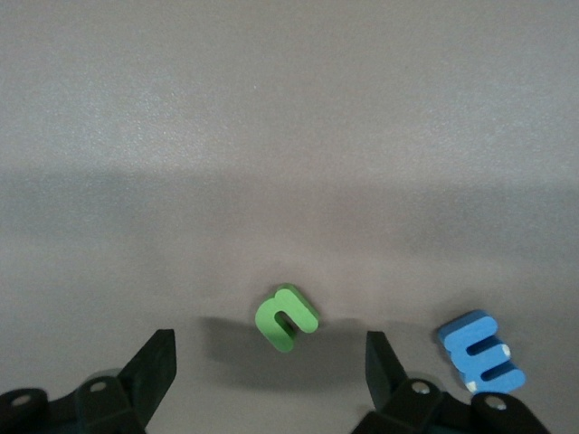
depth to the small green letter: 0.15 metres.
EE-frame vertical error the small green letter: 0.03 metres up.
